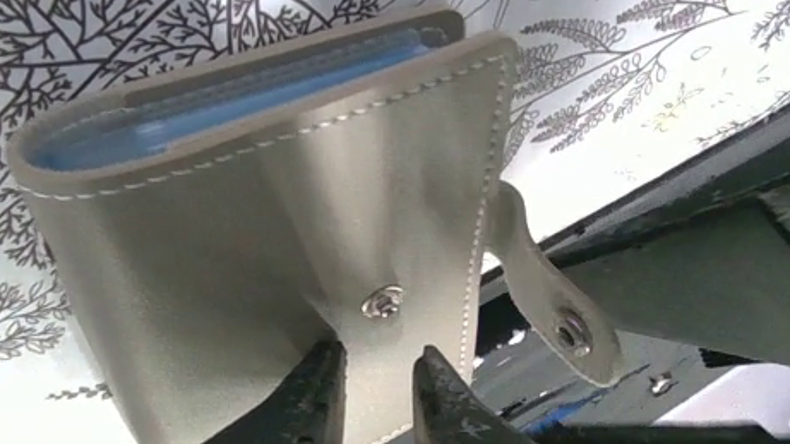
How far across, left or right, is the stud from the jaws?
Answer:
Right: 0.3 cm.
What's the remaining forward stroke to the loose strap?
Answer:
0.7 cm.
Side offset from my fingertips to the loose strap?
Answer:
Right: 3.4 cm.
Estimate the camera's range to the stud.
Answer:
14.2 cm.
